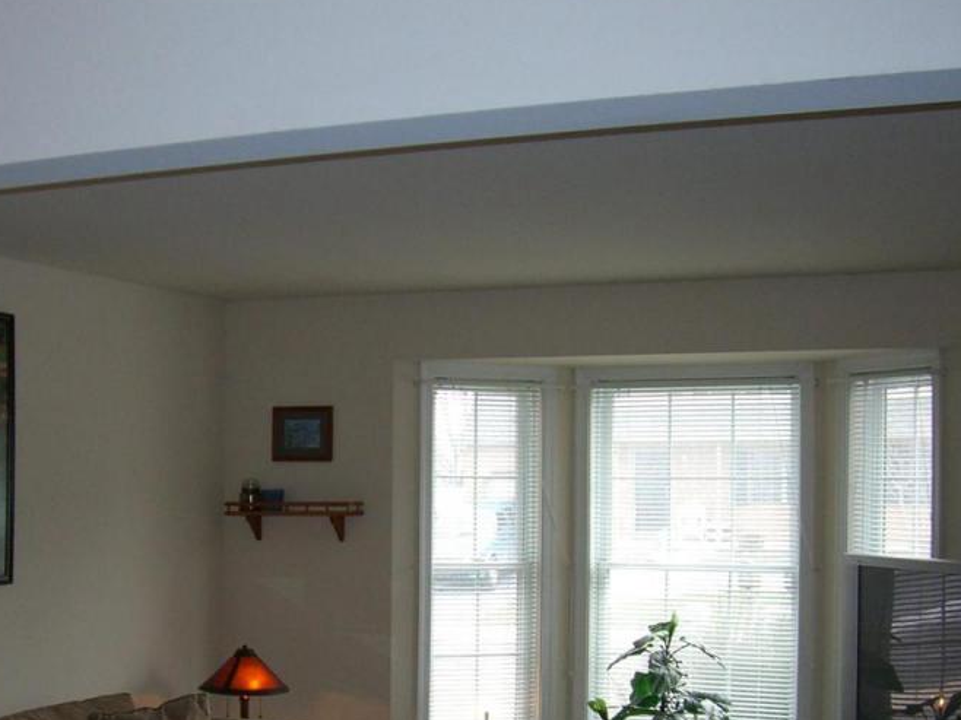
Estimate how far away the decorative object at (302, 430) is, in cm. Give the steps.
Endpoints: (270, 434), (334, 434)
True size ~ 27.5 cm
Size in the image = 334 - 270 = 64 px
Focal length ~ 1640 px
Depth = focal length * true size / size in the image = 1640 * 27.5 / 64 = 704.7 cm
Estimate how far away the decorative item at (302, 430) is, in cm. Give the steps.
Endpoints: (270, 433), (334, 433)
True size ~ 27.4 cm
Size in the image = 334 - 270 = 64 px
Depth = focal length * true size / size in the image = 1640 * 27.4 / 64 = 702.1 cm
